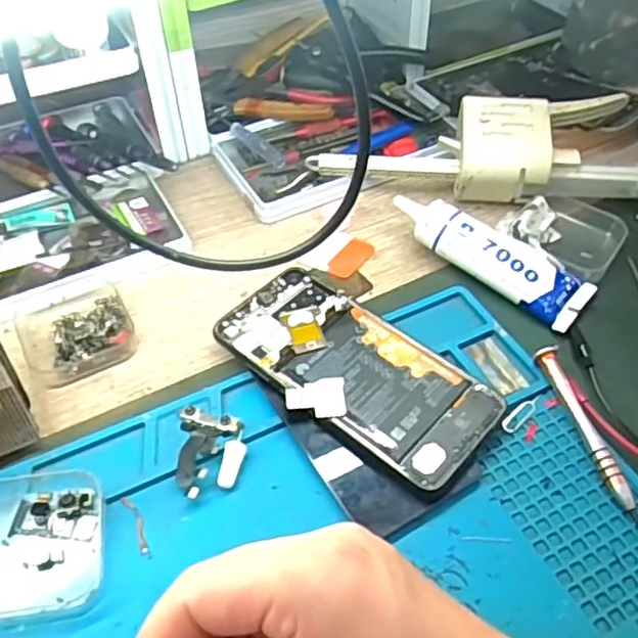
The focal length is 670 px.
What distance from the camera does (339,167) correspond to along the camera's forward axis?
1.578 feet

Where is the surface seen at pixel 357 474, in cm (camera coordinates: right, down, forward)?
(1.9, 7.8, 33.7)

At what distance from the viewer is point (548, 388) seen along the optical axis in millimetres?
372

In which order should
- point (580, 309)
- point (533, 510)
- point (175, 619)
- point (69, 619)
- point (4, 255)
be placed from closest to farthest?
1. point (175, 619)
2. point (69, 619)
3. point (533, 510)
4. point (580, 309)
5. point (4, 255)

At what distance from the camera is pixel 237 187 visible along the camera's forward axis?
0.503 metres

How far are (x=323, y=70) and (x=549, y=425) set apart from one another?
0.328 m

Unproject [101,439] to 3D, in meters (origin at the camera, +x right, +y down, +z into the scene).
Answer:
(-0.115, 0.063, 0.356)

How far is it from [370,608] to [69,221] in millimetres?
384

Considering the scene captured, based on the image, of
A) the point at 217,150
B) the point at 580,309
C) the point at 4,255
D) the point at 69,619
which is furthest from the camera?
the point at 217,150

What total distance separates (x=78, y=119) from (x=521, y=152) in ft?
1.165

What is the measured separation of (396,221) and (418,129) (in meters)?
0.104

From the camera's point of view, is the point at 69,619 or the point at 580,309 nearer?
the point at 69,619

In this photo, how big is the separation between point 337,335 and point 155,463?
0.121 meters

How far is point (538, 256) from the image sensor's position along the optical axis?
0.425m

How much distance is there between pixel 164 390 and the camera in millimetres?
386

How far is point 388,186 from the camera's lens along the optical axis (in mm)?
509

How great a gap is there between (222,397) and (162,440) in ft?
0.131

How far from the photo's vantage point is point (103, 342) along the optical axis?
1.309ft

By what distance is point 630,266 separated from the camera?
0.437 m

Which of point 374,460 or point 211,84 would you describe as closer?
point 374,460

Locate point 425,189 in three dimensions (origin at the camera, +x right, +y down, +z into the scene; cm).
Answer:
(8.0, -9.7, 50.4)

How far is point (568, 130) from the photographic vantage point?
0.525 metres
